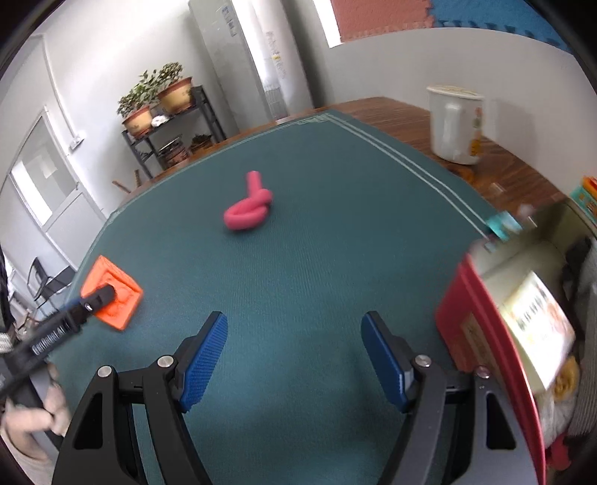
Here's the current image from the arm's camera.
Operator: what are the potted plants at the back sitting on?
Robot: They're on a dark shelf rack against the wall.
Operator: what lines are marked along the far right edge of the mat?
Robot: There are thin, pale parallel lines running along that edge.
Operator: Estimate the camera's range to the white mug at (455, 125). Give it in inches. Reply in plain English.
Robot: Its depth is about 7.7 inches.
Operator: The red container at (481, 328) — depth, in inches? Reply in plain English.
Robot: Its depth is about 2.9 inches.
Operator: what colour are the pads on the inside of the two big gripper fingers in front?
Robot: The pads are blue.
